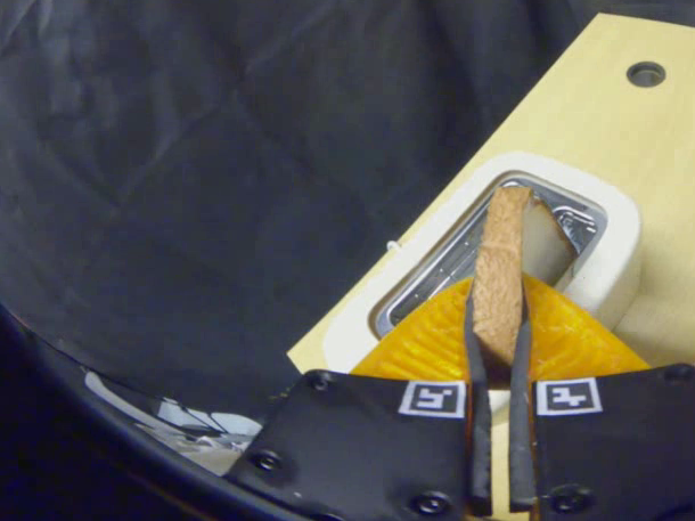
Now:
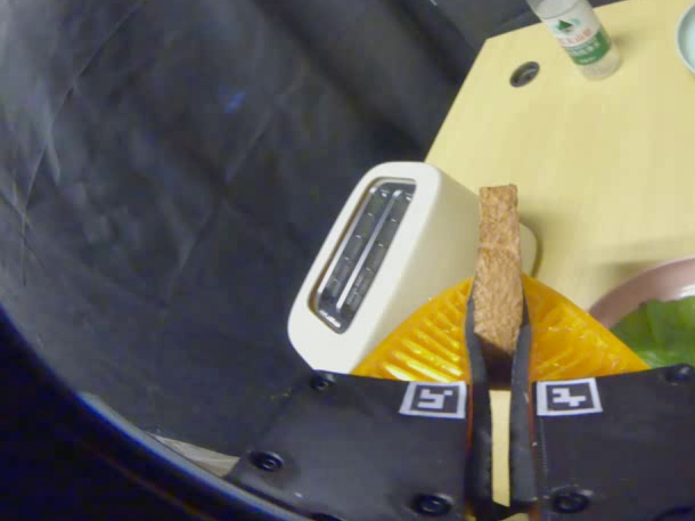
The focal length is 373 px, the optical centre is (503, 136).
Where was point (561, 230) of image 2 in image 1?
[666, 267]
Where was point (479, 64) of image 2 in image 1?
[586, 38]
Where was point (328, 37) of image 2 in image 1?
out of view
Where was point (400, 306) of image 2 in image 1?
hidden
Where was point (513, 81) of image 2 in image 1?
[629, 76]
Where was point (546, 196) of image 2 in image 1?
[657, 223]
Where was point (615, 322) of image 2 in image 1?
out of view
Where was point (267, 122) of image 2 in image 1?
[322, 19]
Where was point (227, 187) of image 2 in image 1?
[243, 84]
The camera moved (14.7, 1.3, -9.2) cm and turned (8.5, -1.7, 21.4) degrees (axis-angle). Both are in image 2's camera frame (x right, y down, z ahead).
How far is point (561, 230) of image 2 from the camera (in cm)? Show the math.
In image 1: (666, 267)
Lens distortion: too large to triangulate
Estimated depth ≈ 37.2 cm
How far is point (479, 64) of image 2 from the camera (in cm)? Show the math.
In image 1: (586, 38)
Lens distortion: too large to triangulate
Estimated depth ≈ 72.5 cm
